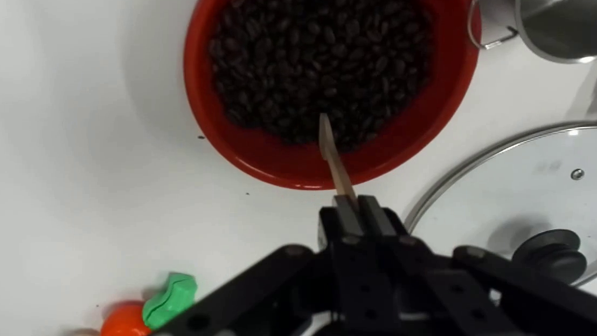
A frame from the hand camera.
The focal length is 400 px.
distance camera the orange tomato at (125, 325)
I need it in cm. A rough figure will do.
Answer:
Its depth is about 39 centimetres.
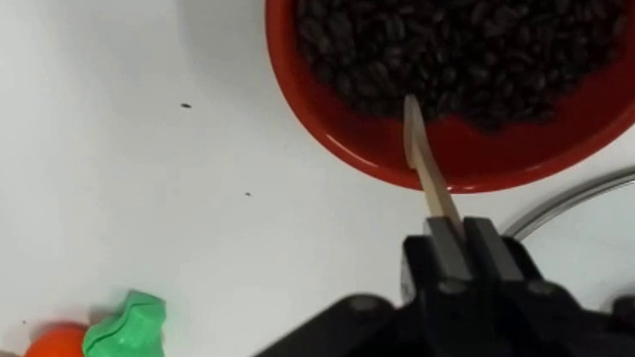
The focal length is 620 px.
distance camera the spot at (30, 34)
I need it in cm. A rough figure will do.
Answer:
Its depth is about 32 centimetres.
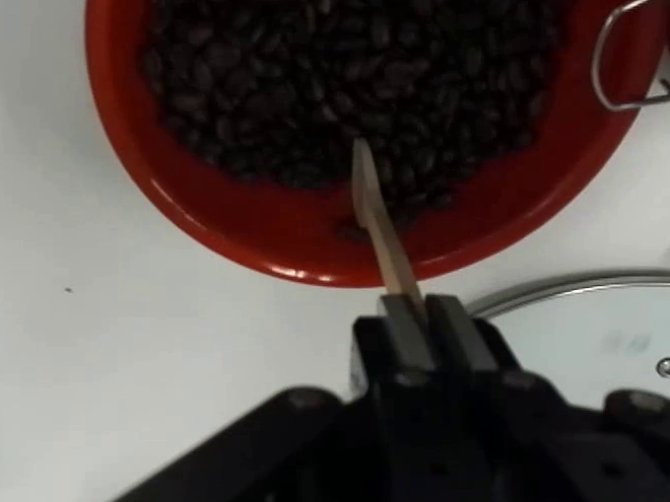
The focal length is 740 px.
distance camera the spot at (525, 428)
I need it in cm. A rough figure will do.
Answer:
Its depth is about 12 centimetres.
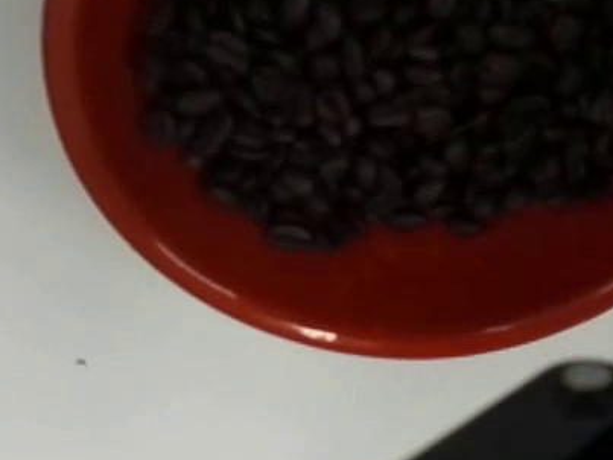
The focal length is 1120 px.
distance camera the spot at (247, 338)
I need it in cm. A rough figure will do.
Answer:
Its depth is about 38 centimetres.
